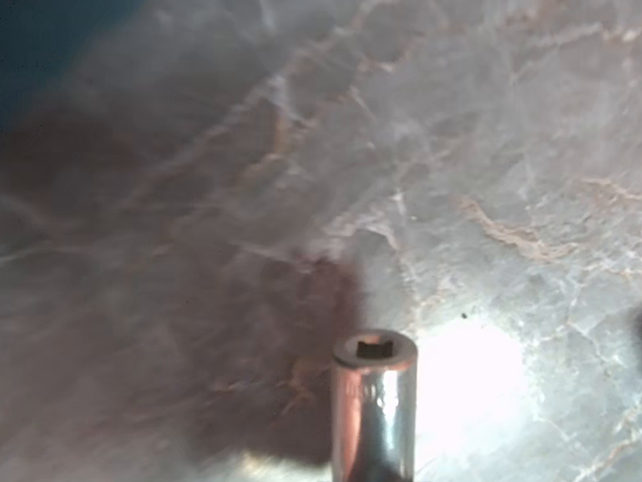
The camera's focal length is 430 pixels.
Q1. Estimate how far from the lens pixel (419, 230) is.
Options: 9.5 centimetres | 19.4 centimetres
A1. 9.5 centimetres

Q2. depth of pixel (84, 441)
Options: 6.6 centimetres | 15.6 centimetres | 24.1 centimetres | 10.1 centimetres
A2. 10.1 centimetres

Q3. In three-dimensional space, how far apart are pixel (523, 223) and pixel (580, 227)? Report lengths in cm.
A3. 1.5 centimetres.

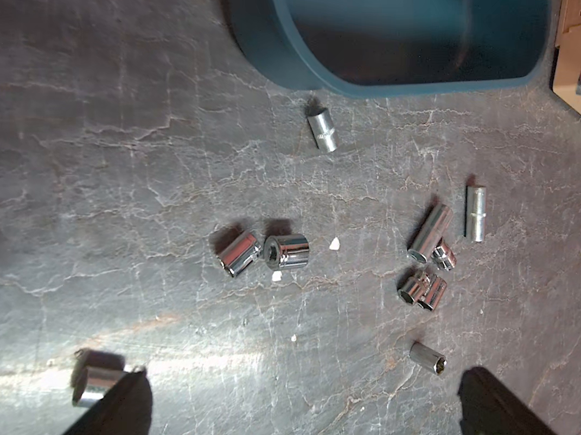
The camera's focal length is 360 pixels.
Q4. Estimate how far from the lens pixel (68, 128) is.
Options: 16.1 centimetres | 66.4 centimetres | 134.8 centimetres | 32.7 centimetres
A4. 16.1 centimetres

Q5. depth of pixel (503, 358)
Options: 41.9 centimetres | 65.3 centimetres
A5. 41.9 centimetres

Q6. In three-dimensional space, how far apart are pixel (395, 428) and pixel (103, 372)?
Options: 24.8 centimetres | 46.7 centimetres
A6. 24.8 centimetres

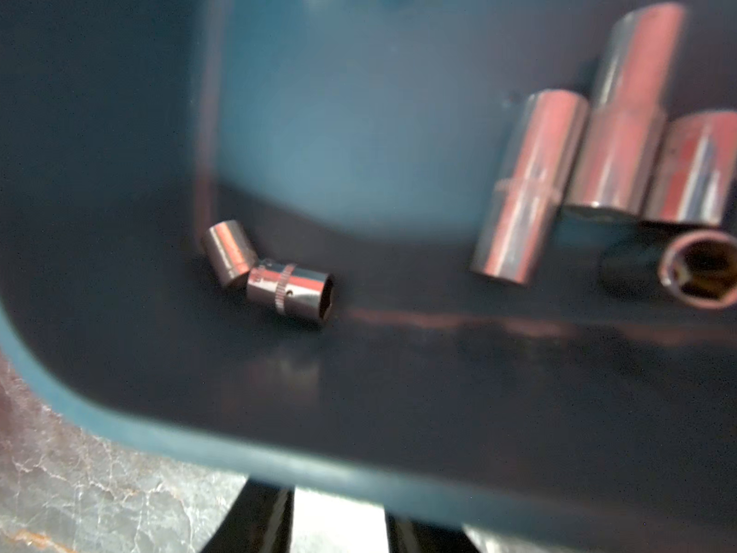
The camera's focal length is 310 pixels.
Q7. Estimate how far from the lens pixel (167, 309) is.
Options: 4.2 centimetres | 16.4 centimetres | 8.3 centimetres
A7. 8.3 centimetres

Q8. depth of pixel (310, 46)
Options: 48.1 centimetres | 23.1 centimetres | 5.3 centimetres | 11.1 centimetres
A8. 11.1 centimetres

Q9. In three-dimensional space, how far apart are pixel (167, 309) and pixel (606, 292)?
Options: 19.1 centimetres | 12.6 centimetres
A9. 12.6 centimetres

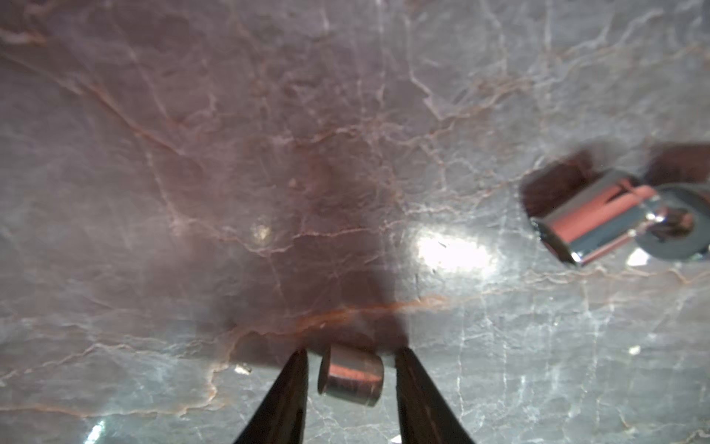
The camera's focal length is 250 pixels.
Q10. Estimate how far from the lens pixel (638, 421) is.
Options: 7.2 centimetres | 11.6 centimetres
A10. 11.6 centimetres

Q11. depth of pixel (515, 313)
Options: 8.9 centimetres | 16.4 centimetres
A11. 8.9 centimetres

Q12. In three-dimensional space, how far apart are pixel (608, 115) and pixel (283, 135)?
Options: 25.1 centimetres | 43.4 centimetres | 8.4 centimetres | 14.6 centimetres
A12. 8.4 centimetres

